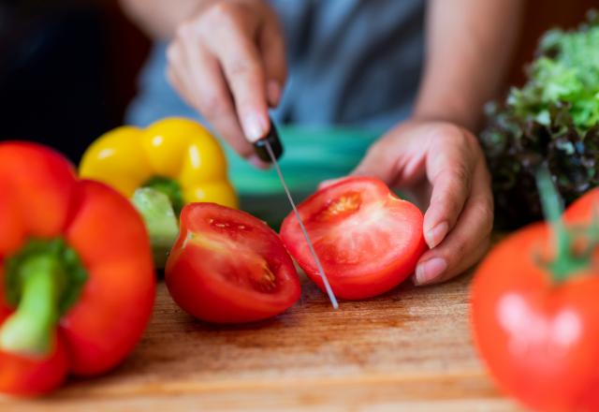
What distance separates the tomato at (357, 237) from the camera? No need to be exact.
~505 millimetres.
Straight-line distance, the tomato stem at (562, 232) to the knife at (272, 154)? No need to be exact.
~232 millimetres.
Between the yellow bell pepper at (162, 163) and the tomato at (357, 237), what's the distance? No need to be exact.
~156 millimetres.
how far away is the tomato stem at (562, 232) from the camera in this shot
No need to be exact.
~363 millimetres.
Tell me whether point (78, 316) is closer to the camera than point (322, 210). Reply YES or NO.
YES.
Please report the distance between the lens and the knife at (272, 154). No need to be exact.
~566 millimetres.
